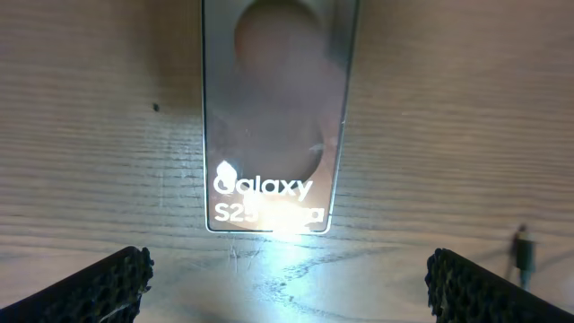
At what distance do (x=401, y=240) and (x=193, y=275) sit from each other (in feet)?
0.488

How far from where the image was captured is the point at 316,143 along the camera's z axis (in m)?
0.166

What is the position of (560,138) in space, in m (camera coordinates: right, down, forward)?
(0.187, -0.016, 0.198)

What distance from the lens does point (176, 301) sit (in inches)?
8.00

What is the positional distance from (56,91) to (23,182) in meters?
0.057

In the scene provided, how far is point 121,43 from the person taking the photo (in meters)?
0.143

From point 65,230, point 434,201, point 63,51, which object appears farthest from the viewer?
point 434,201

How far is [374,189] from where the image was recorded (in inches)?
7.58

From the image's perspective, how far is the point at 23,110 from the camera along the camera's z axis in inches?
5.80

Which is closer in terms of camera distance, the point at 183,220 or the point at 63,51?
the point at 63,51

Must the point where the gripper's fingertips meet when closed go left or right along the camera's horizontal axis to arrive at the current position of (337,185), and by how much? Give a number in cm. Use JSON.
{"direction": "right", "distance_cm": 3.2}

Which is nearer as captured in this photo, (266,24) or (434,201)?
(266,24)

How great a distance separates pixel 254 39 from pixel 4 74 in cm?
12.3

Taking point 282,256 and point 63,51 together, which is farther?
point 282,256

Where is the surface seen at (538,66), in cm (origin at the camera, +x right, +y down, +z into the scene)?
(15.3, -5.8, 17.7)

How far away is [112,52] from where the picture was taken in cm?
14.4

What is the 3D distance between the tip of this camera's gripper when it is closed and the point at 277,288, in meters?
0.130

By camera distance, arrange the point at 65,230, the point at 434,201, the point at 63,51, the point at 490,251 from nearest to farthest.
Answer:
the point at 63,51 → the point at 65,230 → the point at 434,201 → the point at 490,251

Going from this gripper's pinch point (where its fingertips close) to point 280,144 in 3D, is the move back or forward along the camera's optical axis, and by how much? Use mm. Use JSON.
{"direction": "forward", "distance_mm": 68}

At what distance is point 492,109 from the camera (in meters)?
0.183

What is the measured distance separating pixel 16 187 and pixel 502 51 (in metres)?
0.290

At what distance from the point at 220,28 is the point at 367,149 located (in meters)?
0.108

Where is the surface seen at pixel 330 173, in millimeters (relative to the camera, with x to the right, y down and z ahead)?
(24, 7, 173)

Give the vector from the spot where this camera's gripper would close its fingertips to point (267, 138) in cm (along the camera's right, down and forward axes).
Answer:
(-1.1, -4.6, 6.6)

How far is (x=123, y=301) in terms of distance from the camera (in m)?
0.085

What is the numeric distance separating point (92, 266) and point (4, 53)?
0.131 metres

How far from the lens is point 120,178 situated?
0.547 ft
